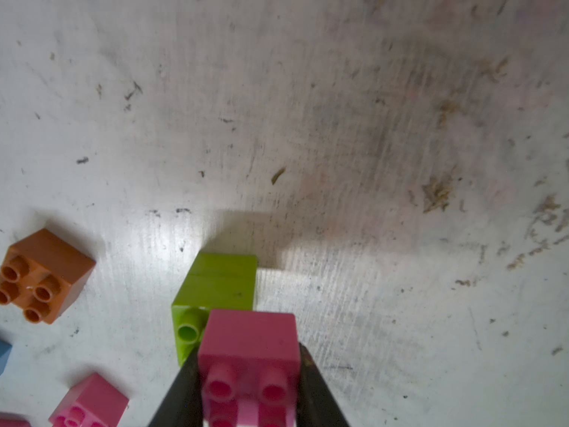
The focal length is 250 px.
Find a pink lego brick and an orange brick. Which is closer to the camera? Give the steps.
Pink lego brick: pixel (249, 353), depth ~ 7.8 cm
Orange brick: pixel (45, 270), depth ~ 12.1 cm
Comparison: 7.8 < 12.1
Closer to the camera: pink lego brick
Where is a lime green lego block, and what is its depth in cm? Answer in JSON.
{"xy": [219, 283], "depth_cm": 11.6}
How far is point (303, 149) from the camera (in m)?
0.113
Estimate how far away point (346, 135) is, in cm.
11.1
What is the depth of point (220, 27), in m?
0.100
